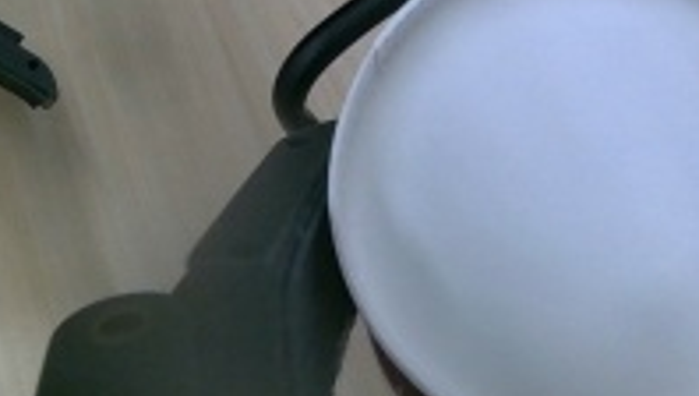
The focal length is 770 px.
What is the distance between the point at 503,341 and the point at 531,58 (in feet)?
0.098

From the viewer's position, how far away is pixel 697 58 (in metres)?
0.077

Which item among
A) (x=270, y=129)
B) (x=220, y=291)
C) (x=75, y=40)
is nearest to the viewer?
(x=220, y=291)

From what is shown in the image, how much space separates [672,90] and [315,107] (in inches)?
7.89

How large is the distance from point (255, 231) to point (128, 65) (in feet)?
0.755

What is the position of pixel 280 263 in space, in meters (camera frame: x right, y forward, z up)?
(-0.006, 0.074, -0.006)

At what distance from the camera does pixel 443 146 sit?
8.1 centimetres

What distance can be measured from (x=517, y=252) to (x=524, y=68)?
0.78 inches

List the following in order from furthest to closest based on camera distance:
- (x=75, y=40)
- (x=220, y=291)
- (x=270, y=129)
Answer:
(x=75, y=40) > (x=270, y=129) > (x=220, y=291)

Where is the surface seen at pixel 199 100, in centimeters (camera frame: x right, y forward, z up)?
(-5.1, 28.3, 3.5)

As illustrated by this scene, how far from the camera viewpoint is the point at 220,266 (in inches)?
2.95

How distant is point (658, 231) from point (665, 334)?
10 millimetres

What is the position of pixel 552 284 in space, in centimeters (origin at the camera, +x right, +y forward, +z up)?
(2.1, 7.7, -0.9)

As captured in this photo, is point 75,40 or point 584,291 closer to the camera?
point 584,291

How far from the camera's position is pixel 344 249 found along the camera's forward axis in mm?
79

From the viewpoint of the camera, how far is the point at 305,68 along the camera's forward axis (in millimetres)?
137

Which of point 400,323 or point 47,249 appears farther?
point 47,249

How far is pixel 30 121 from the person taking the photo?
29.7 centimetres

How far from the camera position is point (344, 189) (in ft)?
0.268

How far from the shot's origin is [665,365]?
2.91 inches

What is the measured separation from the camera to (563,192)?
7.8 centimetres
